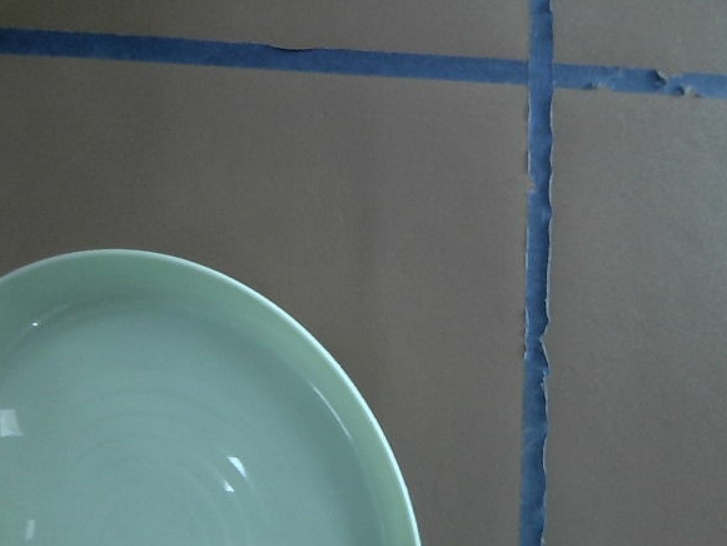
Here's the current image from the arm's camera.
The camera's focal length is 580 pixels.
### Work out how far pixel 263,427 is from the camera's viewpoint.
roughly 7.5 in

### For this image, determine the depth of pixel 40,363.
roughly 7.5 in

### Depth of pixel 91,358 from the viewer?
roughly 7.5 in

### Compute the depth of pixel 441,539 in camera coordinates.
roughly 8.1 in

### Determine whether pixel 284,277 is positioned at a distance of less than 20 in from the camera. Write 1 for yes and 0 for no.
1

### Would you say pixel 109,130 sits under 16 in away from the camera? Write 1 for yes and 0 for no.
1

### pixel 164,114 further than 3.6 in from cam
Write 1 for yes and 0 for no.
1

